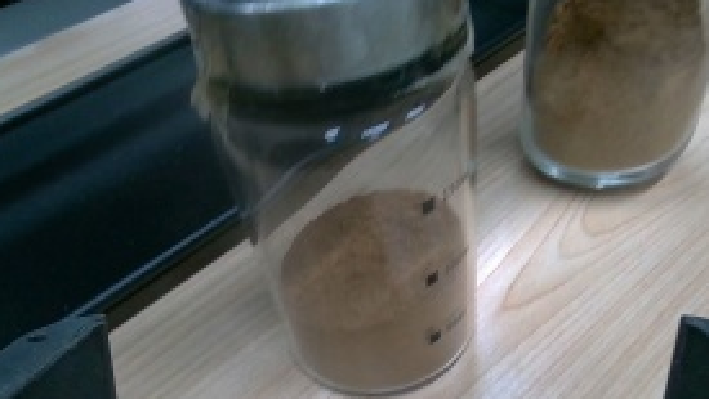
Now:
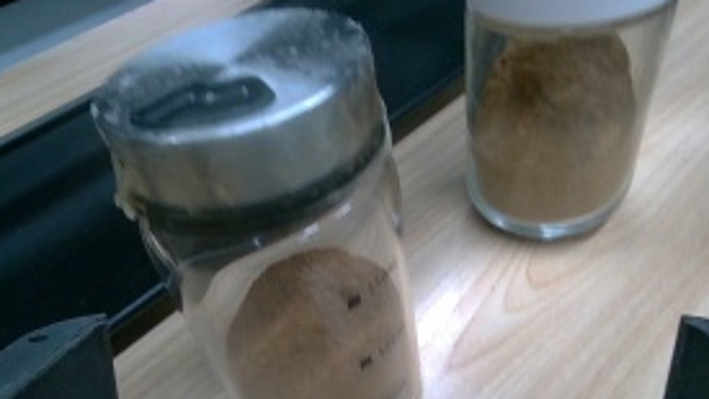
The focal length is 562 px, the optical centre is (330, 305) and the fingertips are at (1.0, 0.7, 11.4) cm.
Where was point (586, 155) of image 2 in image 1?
[651, 96]
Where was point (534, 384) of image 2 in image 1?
[592, 325]
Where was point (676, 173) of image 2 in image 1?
out of view
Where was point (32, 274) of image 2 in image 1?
[80, 217]
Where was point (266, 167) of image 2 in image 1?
[354, 41]
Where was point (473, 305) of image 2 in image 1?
[527, 250]
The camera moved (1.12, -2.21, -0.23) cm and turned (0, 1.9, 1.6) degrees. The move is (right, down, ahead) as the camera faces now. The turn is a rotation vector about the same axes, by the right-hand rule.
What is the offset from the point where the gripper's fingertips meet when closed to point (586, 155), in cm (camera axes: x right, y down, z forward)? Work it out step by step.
In image 1: (651, 96)
Lens distortion: small
With the camera's turn undone = (651, 96) rotated by (0, -1.9, -1.6) degrees = (621, 91)
Shift in y = 91 - 155 = -64 px
Pixels from centre = 91 - 305 = -214 px
Depth = (focal length · move down - pixels from centre · move ahead) / shift = (562 · (-2.21) - (-214) · (-0.23)) / (-64) = (-1242.02 - 49.22) / (-64) = -1291.24 / (-64) = 20.2 cm
Right of the camera = (x - centre x) · depth / focal length = (586 - 330) · 20.2 / 562 = 9.2 cm
Down from the camera = (y - centre y) · depth / focal length = (155 - 305) · 20.2 / 562 = -5.4 cm
From the fingertips = (right, down, depth) - fingertips = (9.2, -5.4, 20.2) - (1.0, 0.7, 11.4) = (8.2, -6.1, 8.8) cm
Would the fingertips close on that exact spot? no
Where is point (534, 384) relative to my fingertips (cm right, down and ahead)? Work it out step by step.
In image 1: (592, 325)
Lens distortion: small
With the camera's turn undone = (592, 325) rotated by (0, -1.9, -1.6) degrees = (570, 318)
Shift in y = 318 - 384 = -66 px
Pixels from centre = 318 - 305 = 13 px
Depth = (focal length · move down - pixels from centre · move ahead) / shift = (562 · (-2.21) - 13 · (-0.23)) / (-66) = (-1242.02 - (-2.99)) / (-66) = -1239.03 / (-66) = 18.8 cm
Right of the camera = (x - centre x) · depth / focal length = (534 - 330) · 18.8 / 562 = 6.8 cm
Down from the camera = (y - centre y) · depth / focal length = (384 - 305) · 18.8 / 562 = 2.6 cm
From the fingertips = (right, down, depth) - fingertips = (6.8, 2.6, 18.8) - (1.0, 0.7, 11.4) = (5.8, 1.9, 7.4) cm
Would the fingertips close on that exact spot? no
